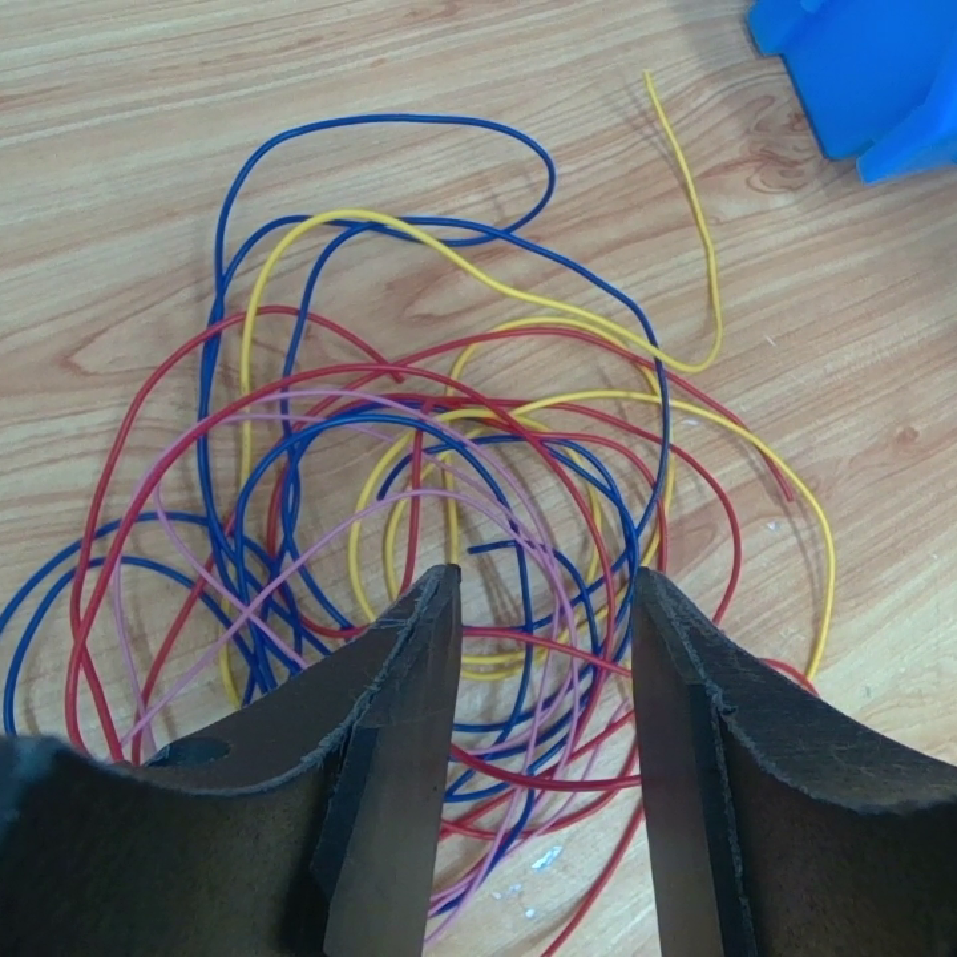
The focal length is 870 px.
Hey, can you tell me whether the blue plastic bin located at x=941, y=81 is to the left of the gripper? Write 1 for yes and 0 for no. 0
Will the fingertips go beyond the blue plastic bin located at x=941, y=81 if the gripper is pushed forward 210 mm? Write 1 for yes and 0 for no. 1
